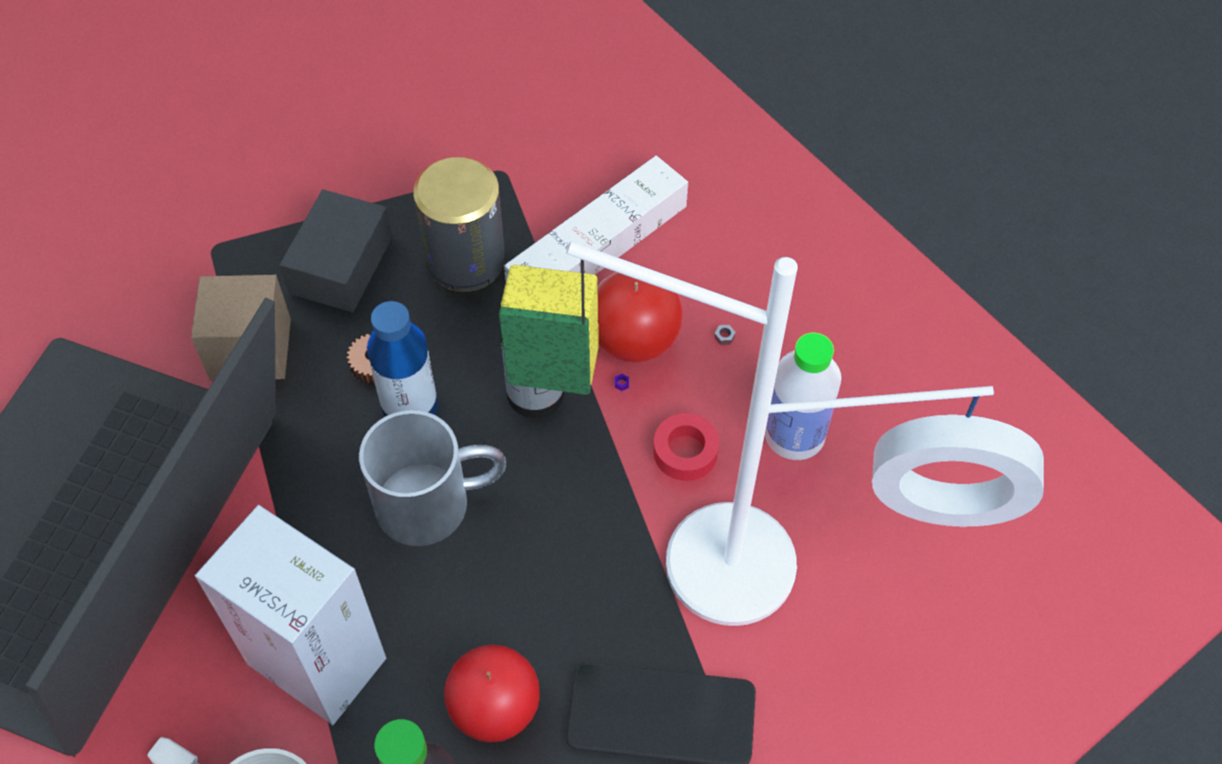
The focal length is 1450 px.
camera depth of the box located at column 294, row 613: 3.2 ft.
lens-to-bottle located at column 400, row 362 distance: 3.9 ft.
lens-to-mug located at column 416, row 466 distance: 4.1 ft.
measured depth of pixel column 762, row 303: 4.4 ft.
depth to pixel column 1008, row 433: 3.1 ft.
